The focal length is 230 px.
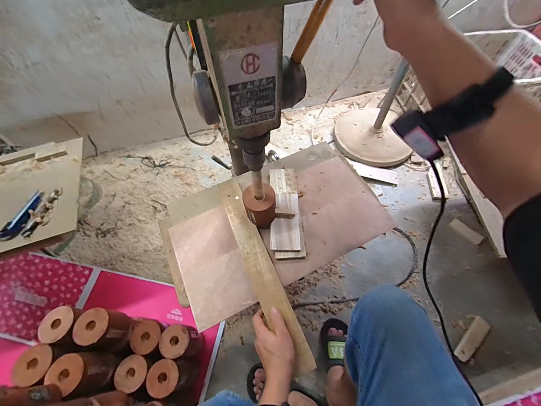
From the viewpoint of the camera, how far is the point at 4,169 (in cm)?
70.9

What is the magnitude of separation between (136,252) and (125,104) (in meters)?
0.658

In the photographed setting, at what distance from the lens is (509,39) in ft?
3.639

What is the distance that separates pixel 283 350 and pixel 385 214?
16.45 inches

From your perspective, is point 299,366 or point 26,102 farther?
point 26,102

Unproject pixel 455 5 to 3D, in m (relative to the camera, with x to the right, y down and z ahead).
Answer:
(0.853, -0.913, 1.061)

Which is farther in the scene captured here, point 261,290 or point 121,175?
point 121,175

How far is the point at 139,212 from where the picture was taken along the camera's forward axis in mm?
1009

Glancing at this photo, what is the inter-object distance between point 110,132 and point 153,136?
19.0 centimetres

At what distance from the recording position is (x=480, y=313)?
79.5 centimetres

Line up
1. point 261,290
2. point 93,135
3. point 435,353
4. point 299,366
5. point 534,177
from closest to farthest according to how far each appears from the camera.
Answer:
point 534,177, point 435,353, point 299,366, point 261,290, point 93,135

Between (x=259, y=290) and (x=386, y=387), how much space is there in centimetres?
28.1

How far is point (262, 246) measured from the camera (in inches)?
22.42

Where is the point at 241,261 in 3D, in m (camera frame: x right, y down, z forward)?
(-0.072, 0.143, 0.563)

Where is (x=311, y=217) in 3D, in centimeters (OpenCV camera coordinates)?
(11.3, 4.0, 62.7)

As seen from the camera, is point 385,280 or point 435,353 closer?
point 435,353

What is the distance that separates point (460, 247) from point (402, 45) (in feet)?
3.059

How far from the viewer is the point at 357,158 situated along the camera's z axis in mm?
1130

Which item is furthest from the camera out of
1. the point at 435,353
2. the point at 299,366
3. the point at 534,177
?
the point at 299,366

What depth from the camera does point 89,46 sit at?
822 millimetres

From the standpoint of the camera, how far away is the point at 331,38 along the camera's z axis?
41.23 inches

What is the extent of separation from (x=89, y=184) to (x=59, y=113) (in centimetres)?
31.1

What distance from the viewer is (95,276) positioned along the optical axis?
2.830ft
